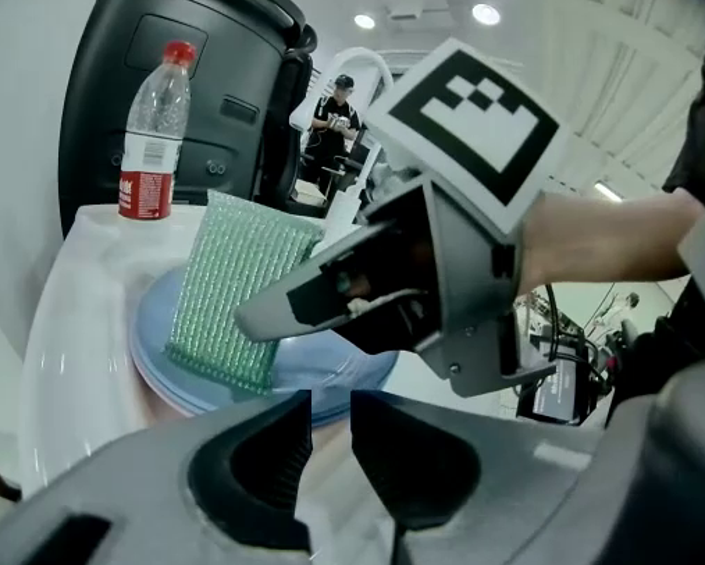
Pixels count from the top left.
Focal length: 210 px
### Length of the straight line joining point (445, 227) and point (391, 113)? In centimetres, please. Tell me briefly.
Roughly 5.5 centimetres in a straight line.

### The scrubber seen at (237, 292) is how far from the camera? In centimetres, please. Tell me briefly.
Approximately 13.2 centimetres.

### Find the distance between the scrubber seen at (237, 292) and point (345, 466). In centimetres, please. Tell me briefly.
Around 14.3 centimetres, point to point.

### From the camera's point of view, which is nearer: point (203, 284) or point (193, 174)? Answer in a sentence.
Pretty sure it's point (203, 284).

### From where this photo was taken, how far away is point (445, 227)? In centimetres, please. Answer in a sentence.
Point (445, 227) sits about 8.1 centimetres away.

